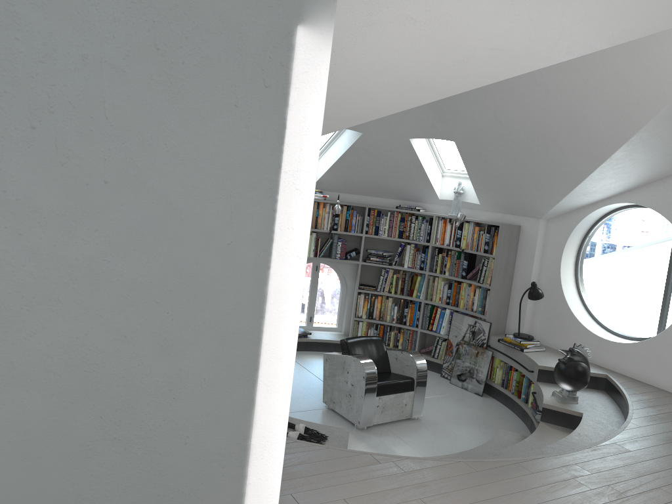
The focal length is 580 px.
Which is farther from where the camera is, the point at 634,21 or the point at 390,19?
the point at 634,21

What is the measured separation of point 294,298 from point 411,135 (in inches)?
186

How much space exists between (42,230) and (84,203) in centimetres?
16

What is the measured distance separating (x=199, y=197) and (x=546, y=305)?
573 centimetres

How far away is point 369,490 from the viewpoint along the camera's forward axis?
314cm

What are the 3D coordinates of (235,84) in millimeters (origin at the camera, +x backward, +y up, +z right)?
(-2141, 553, -368)

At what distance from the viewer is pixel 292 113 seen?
2.27 m

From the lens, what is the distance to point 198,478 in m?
2.29

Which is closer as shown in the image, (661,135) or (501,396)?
(661,135)

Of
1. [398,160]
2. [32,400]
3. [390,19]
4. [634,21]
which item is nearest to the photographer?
[32,400]

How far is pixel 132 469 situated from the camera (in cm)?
215

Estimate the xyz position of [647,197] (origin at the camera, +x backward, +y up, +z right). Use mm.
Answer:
(-5922, 373, 3170)

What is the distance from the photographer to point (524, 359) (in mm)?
6399

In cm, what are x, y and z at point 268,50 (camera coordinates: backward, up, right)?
(-219, 69, -25)

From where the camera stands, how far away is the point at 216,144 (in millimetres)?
2135

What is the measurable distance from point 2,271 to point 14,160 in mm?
354

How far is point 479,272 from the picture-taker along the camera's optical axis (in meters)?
7.22

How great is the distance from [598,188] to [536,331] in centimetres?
199

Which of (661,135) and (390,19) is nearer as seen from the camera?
(390,19)

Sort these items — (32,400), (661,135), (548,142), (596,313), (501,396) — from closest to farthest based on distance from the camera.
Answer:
1. (32,400)
2. (661,135)
3. (548,142)
4. (501,396)
5. (596,313)

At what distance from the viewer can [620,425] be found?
16.6ft

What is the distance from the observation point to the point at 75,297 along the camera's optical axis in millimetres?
1965

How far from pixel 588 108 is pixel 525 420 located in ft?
11.0
